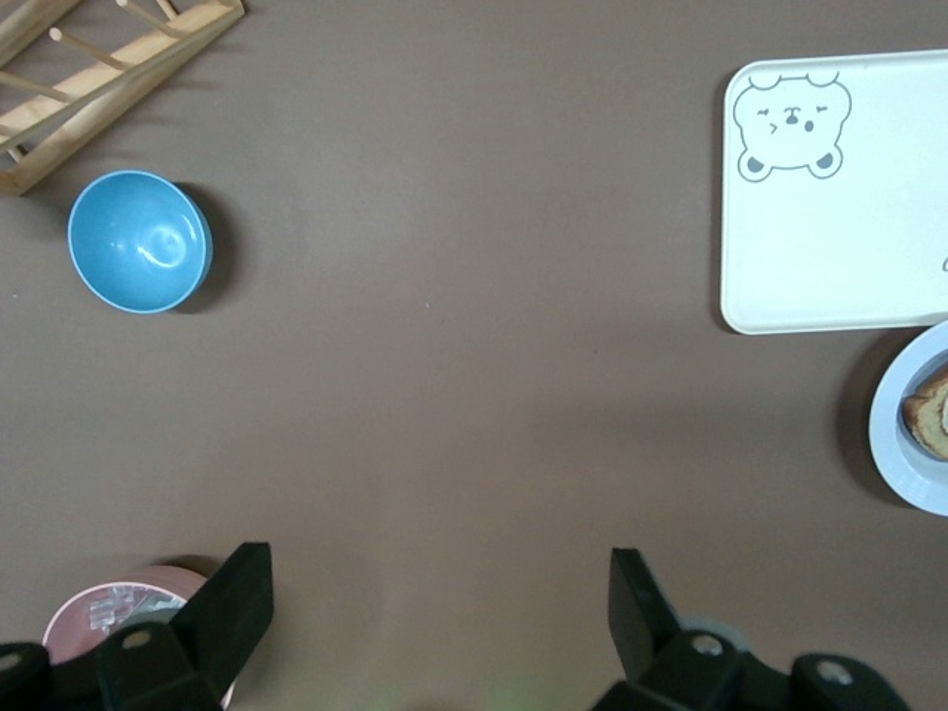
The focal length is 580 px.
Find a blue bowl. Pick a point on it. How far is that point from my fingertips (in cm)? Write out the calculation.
Where the fingertips would meet: pixel (442, 579), depth: about 16.4 cm
Blue bowl: pixel (139, 236), depth: about 58.4 cm
Forward = object depth - fingertip depth = 58.4 - 16.4 = 42.0 cm
Right of the fingertips: about -33.7 cm
Down from the fingertips: about -19.1 cm
Distance = sqrt(forward^2 + right^2 + down^2) = sqrt(42.0^2 + (-33.7)^2 + (-19.1)^2) = 57.1 cm
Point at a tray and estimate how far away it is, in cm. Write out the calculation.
Location: (834, 211)
Edges: (834, 58), (834, 329)
Size in the image = 329 - 58 = 271 px
Physical size: about 26.8 cm
Distance from the camera = focal length * physical size / size in the image = 580 * 26.8 / 271 = 57.4 cm
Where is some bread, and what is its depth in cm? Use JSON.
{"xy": [923, 411], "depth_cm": 56.7}
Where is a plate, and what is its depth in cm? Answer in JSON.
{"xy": [910, 470], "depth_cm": 60.1}
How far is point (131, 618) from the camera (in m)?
0.63
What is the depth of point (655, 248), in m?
0.59
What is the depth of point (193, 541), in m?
0.66
